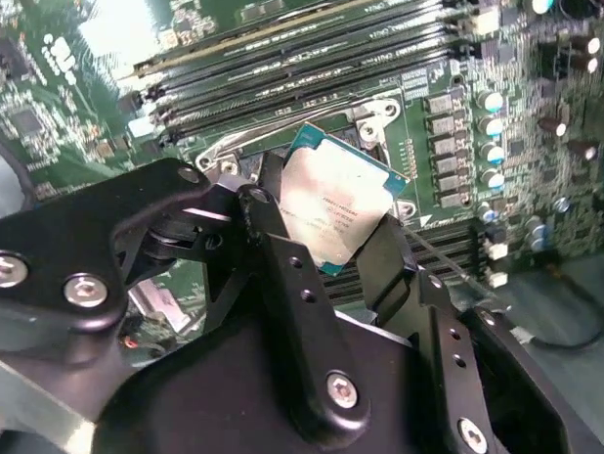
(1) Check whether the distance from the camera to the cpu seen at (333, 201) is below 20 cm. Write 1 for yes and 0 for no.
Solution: 1
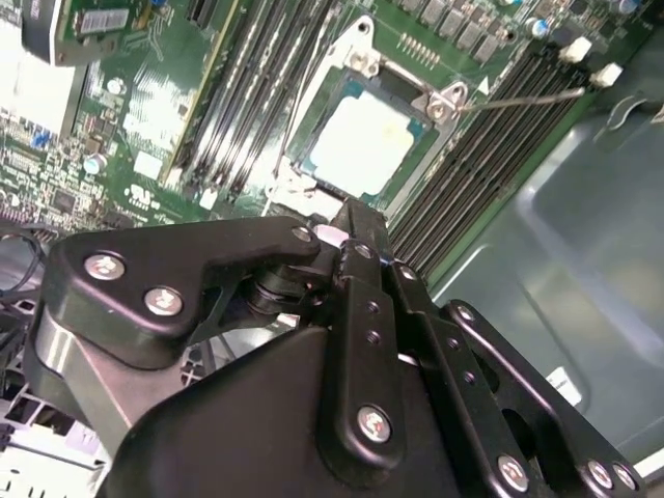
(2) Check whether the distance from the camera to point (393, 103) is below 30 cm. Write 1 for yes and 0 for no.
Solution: 1
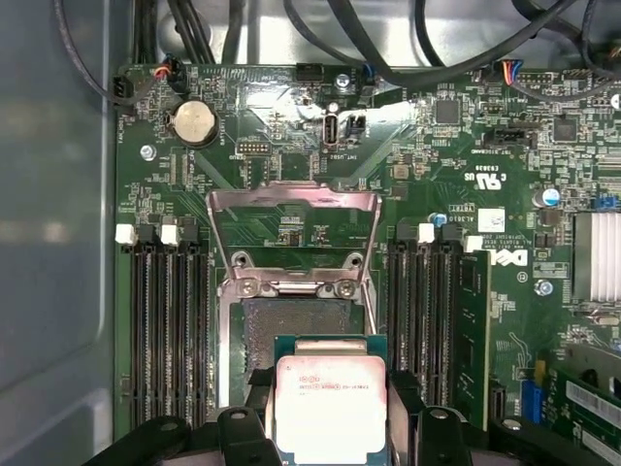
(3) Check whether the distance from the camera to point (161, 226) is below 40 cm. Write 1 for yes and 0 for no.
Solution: 1
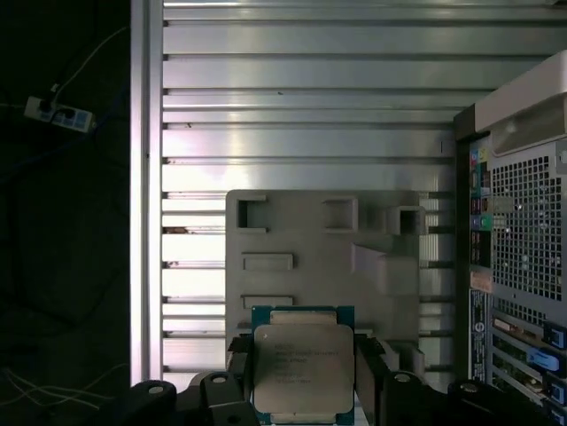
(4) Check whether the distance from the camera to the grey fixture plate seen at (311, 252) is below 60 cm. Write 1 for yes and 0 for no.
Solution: 1
